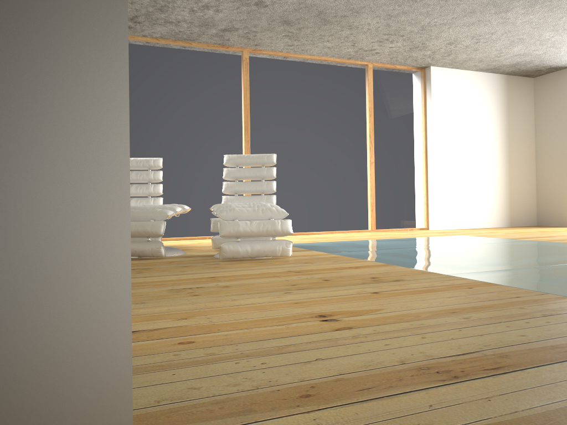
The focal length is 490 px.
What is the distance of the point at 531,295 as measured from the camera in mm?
2139

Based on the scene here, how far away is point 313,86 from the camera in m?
6.74

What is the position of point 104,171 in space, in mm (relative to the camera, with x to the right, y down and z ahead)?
(-185, -28, 510)

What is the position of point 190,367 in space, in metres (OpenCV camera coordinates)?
(-0.24, 0.44, 1.26)

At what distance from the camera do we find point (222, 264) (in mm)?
3446

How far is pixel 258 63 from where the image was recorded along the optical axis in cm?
644

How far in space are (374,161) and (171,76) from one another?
120 inches

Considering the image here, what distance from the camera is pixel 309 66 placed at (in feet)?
22.1

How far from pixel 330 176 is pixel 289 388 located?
579cm

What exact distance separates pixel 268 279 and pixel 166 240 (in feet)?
11.4

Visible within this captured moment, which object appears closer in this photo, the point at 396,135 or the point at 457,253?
the point at 457,253

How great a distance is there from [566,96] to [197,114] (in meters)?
5.66

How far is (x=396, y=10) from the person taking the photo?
5179mm

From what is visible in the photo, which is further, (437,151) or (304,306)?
(437,151)

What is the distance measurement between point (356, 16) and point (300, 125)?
1.74 m

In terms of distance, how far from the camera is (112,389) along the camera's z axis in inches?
20.0

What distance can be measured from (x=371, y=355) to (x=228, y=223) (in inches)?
94.9

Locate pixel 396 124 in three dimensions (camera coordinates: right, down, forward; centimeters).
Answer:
(167, -109, 725)

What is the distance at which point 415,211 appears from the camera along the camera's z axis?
7347 millimetres

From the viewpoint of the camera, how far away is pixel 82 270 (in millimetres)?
500

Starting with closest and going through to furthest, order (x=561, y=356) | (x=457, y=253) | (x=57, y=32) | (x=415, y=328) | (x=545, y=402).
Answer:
(x=57, y=32) → (x=545, y=402) → (x=561, y=356) → (x=415, y=328) → (x=457, y=253)

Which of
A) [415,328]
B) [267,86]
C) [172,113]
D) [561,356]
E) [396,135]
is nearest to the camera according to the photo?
[561,356]
